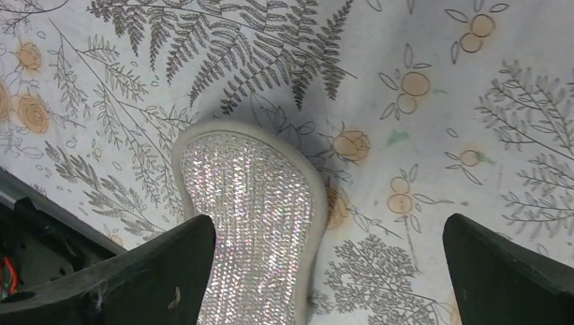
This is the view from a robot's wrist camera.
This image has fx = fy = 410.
What's the camera's distance to the spot at pixel [41, 105] in centimetres? Round it.
29 centimetres
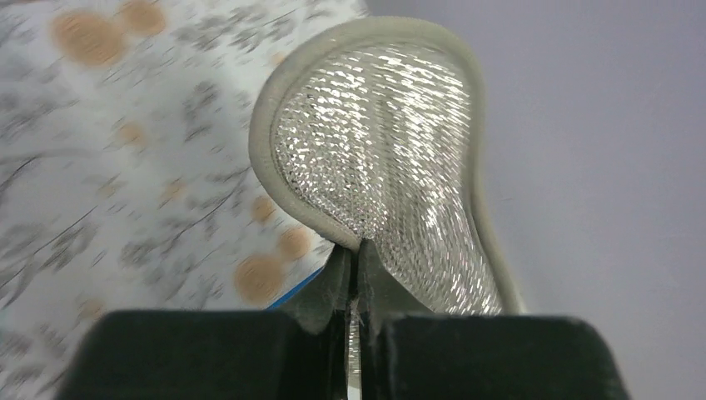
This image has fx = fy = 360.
What's the camera's distance to the spot at pixel [622, 257] in centimetres? Round it.
41 centimetres
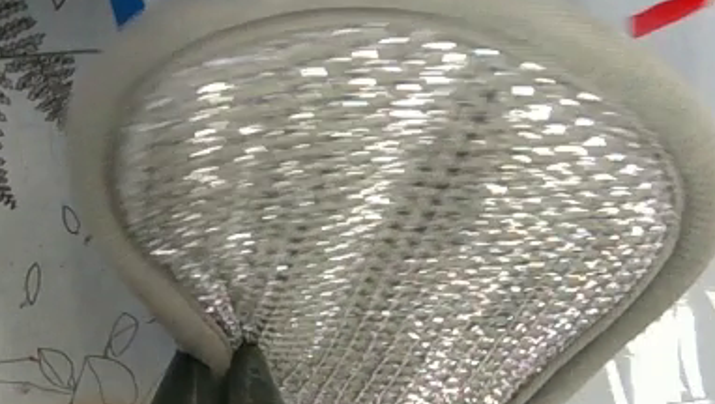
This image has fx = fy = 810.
What's the camera's distance to the spot at pixel [392, 150] in centimetres? Round it.
13 centimetres
